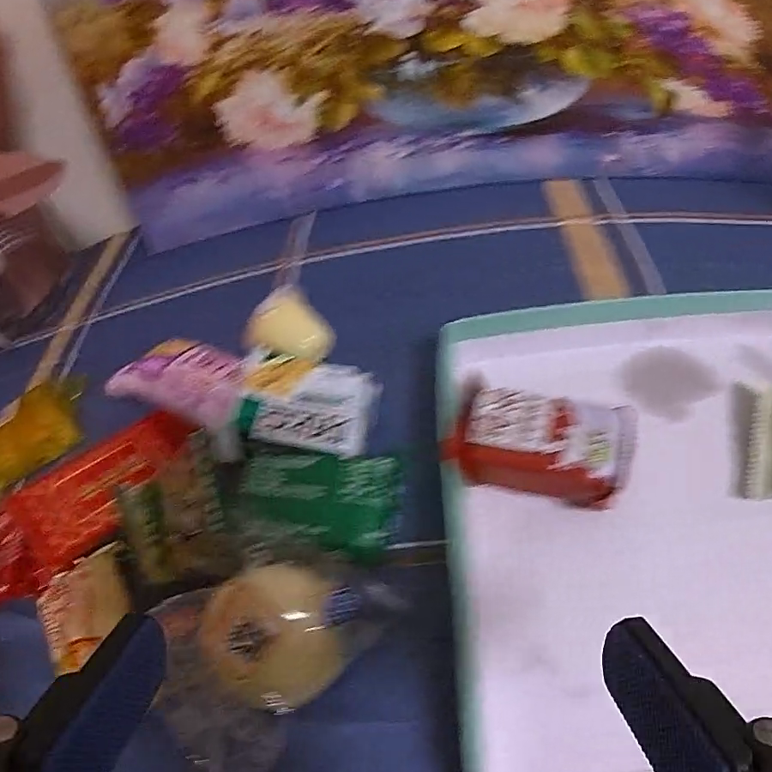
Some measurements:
Vertical direction in the photo, the white tray at x=571, y=660 to the red-and-white packet: up.
In order to be centred horizontally, the red-and-white packet would have to be shifted to the left.
